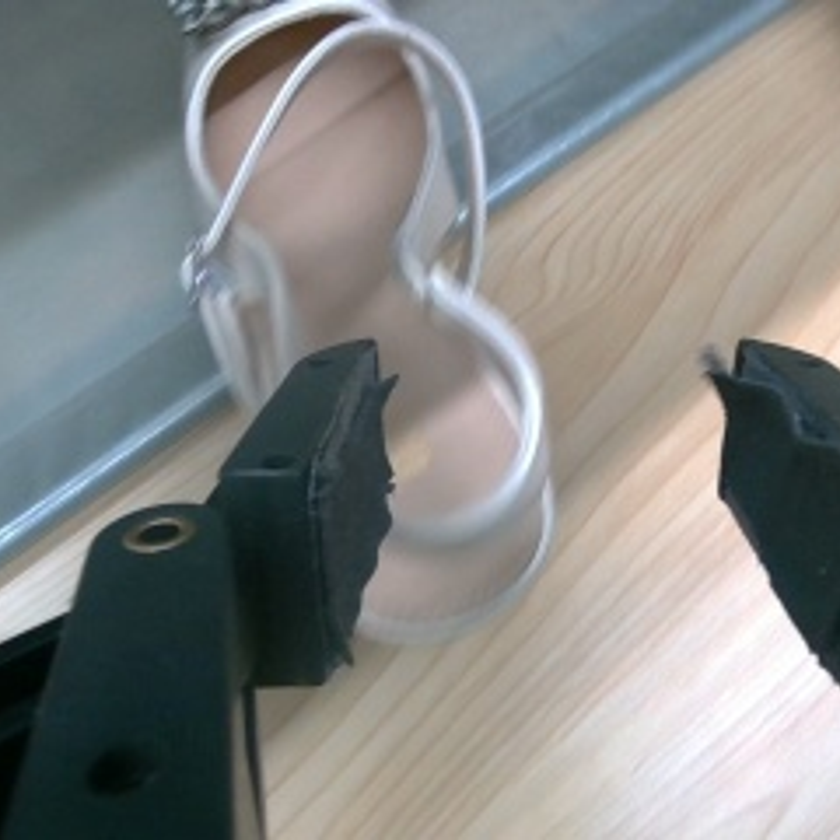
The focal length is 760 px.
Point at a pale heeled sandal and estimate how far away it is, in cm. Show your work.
Pixel: (341, 218)
Edges: (214, 344), (479, 278)
Size in pixels = √((479 − 214)² + (344 − 278)²) = 273 px
True size ≈ 8.3 cm
Distance from the camera = focal length × true size / size in pixels = 760 × 8.3 / 273 = 23.1 cm
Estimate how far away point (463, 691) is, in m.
0.20
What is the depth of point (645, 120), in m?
0.26
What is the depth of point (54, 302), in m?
0.23
